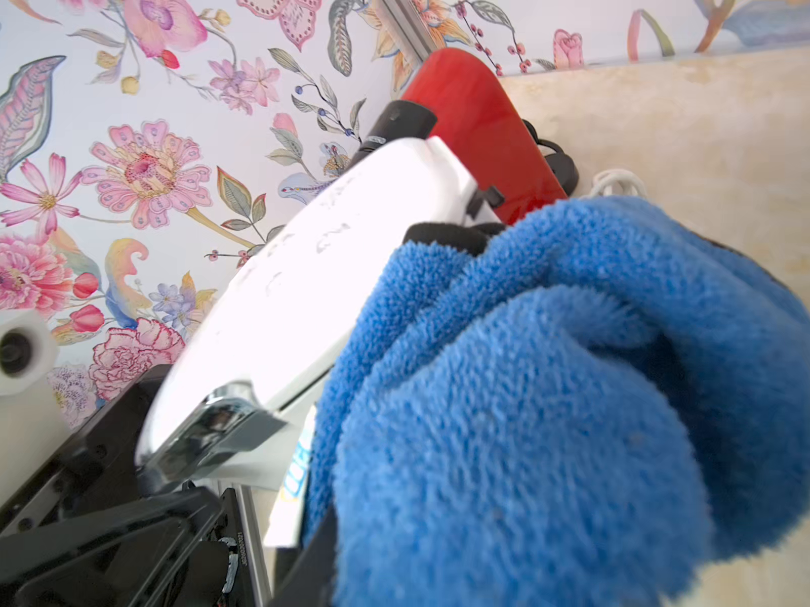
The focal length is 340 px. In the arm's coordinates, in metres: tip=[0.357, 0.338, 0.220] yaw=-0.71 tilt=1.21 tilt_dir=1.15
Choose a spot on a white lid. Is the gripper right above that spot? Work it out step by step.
White lid: at (300, 294)
Going straight down, the gripper lands at: (603, 533)
Offset right in the image ~ -0.031 m
Offset up in the image ~ 0.056 m
Image right, in the arm's axes = (cos(yaw), sin(yaw)) = (cos(-0.71), sin(-0.71)) = (0.758, -0.652)
Image up, in the arm's axes = (-sin(yaw), cos(yaw)) = (0.652, 0.758)
Move = offset right * image right + offset up * image up = -0.031 * (0.758, -0.652) + 0.056 * (0.652, 0.758) = (0.013, 0.063) m
Target = tip + move = (0.357, 0.338) + (0.013, 0.063) = (0.370, 0.401) m
Distance to move = sqrt(0.013**2 + 0.063**2) = 0.064 m
Lined up (within 0.02 m)? 0.064 >= 0.02, so no
